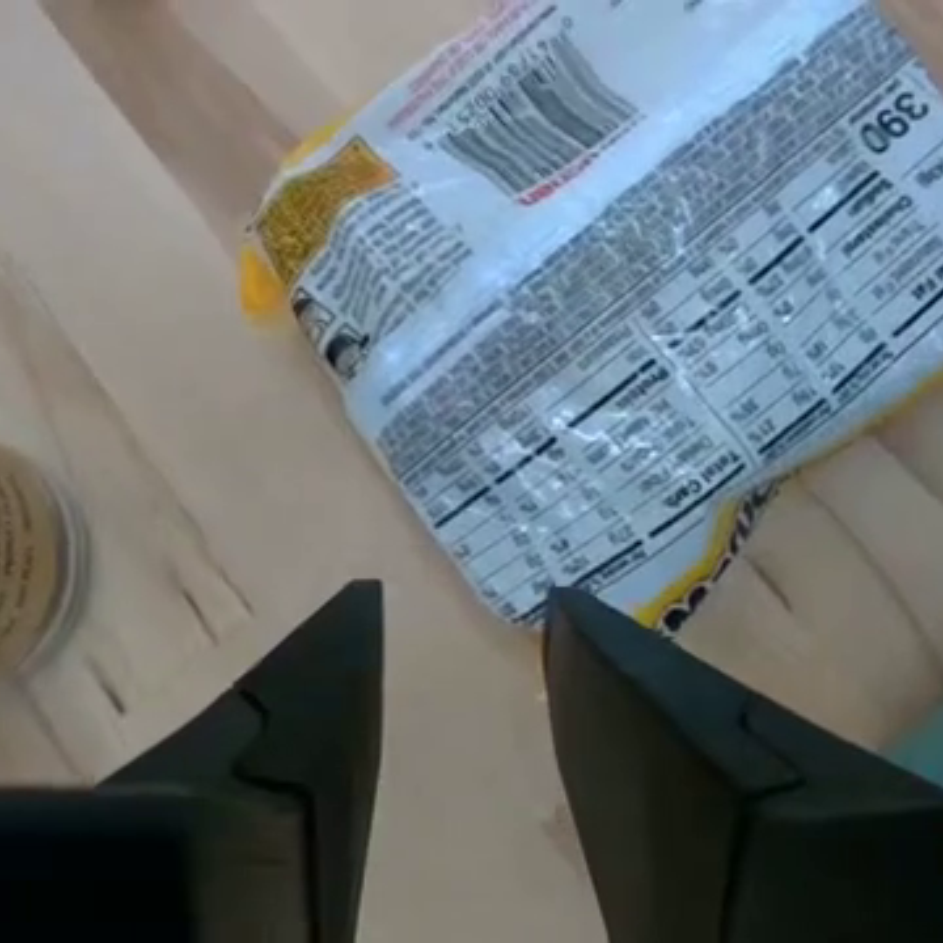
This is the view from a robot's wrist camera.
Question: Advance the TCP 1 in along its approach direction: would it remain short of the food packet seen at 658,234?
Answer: yes

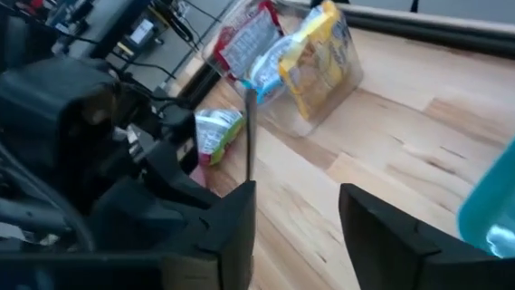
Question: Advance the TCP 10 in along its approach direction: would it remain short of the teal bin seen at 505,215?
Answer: no

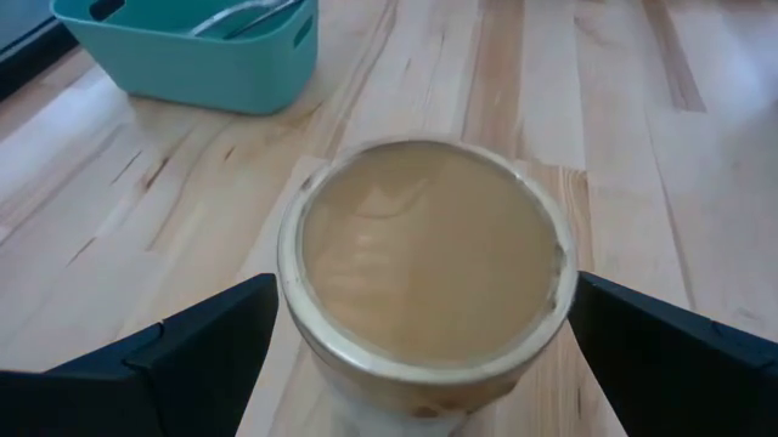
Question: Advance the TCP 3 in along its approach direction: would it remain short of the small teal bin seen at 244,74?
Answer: yes

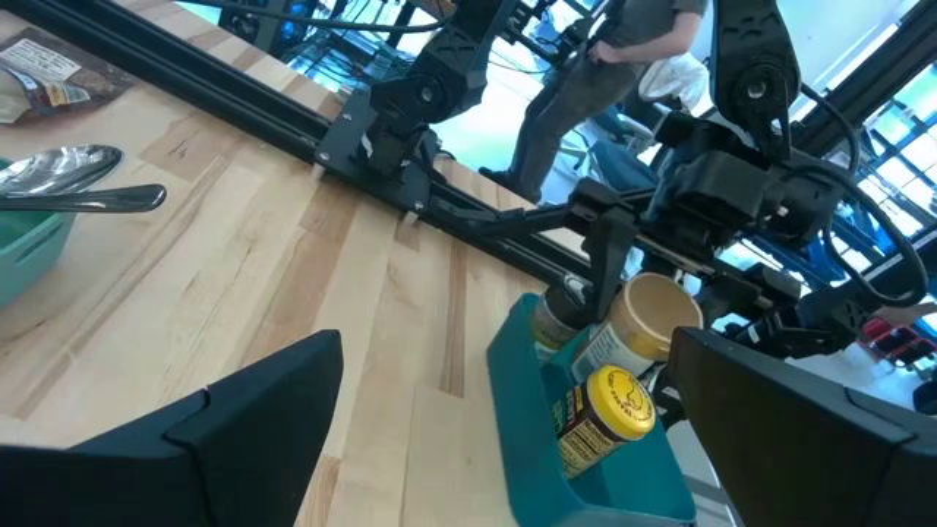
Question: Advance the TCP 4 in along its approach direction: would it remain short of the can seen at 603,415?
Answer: yes

